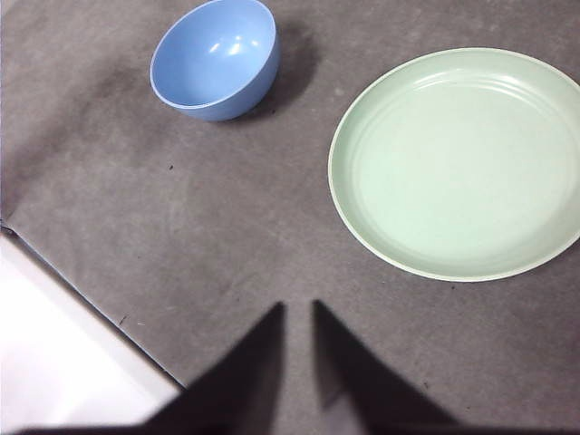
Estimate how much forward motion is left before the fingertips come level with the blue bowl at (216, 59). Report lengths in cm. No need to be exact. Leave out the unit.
38
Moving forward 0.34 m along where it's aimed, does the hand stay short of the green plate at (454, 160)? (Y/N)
N
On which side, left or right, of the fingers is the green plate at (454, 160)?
right
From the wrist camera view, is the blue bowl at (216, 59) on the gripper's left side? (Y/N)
Y
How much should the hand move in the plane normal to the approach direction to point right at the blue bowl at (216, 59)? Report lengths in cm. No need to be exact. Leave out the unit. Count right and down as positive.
[-9, -7]
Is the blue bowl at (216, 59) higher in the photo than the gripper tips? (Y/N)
Y
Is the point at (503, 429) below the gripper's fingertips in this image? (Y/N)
Y
